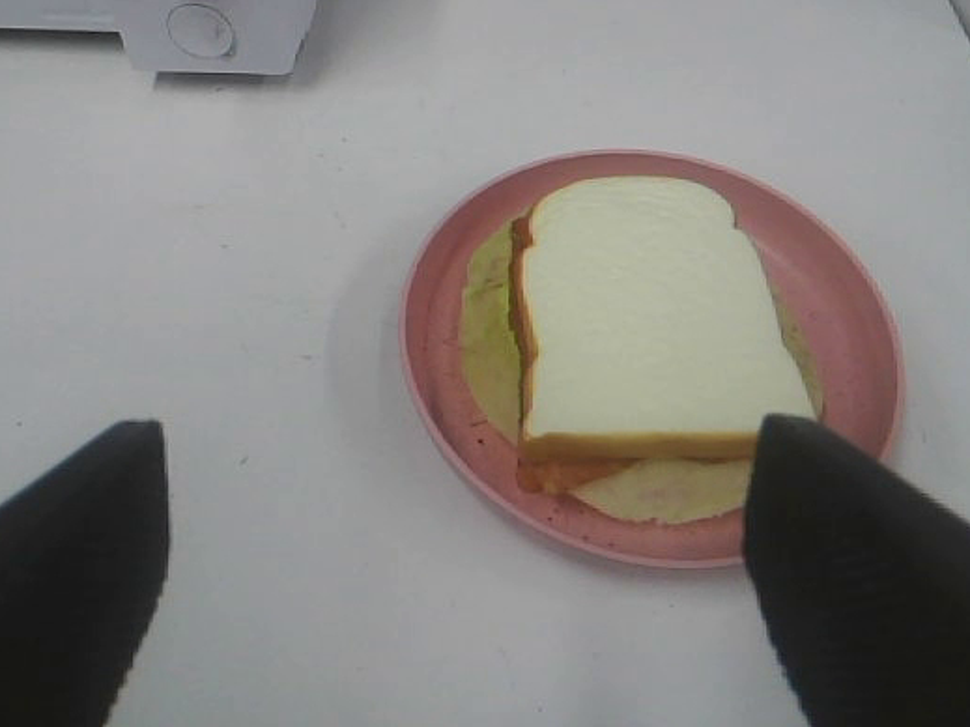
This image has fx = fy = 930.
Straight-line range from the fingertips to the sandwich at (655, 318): 27 centimetres.
